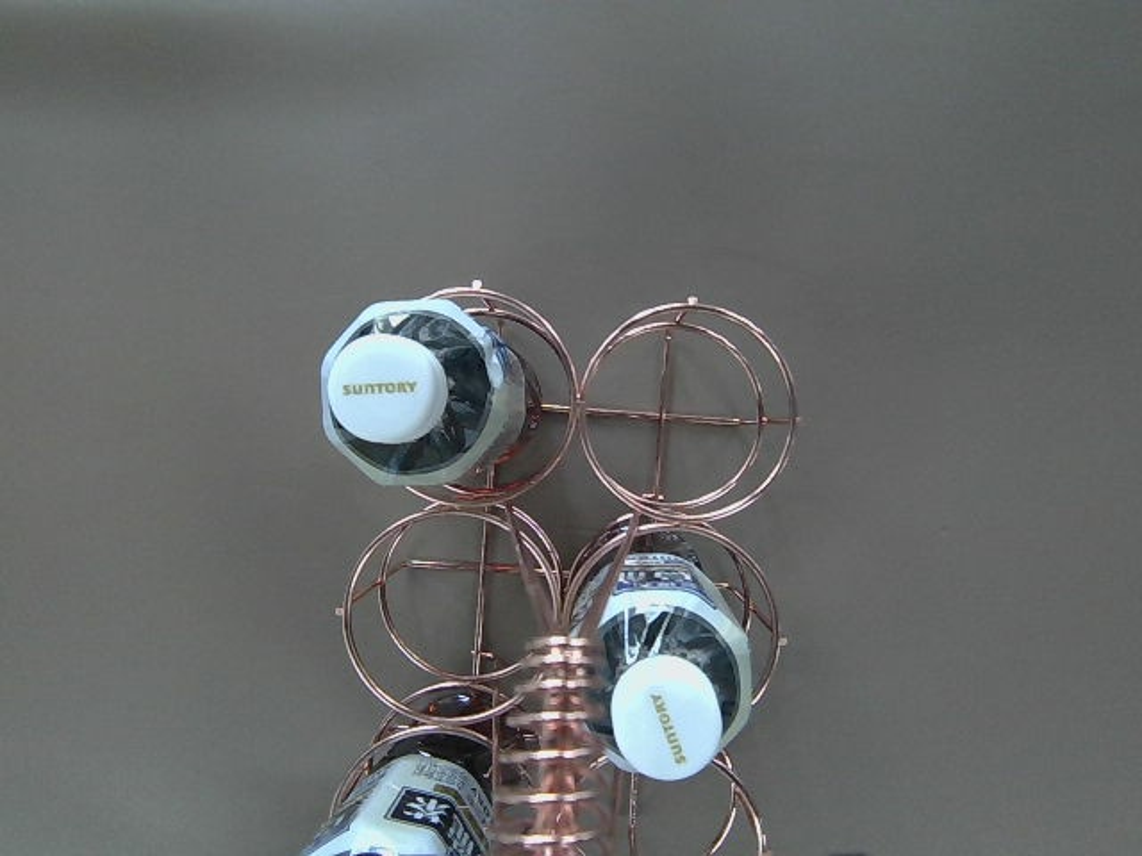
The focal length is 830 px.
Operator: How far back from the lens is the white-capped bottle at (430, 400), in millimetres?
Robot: 277 millimetres
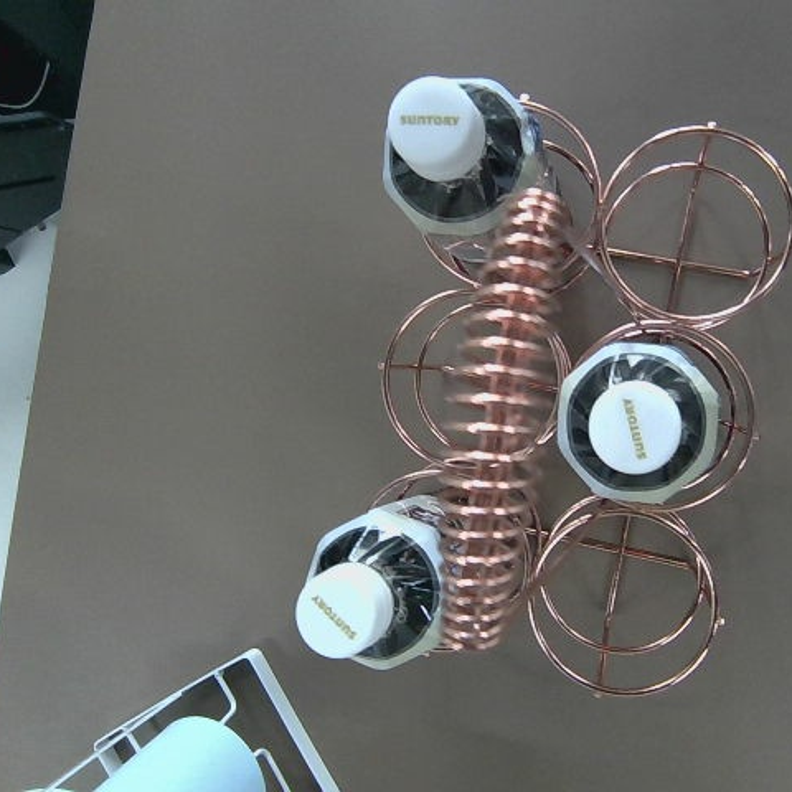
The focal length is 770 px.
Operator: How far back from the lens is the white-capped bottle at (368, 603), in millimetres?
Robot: 294 millimetres
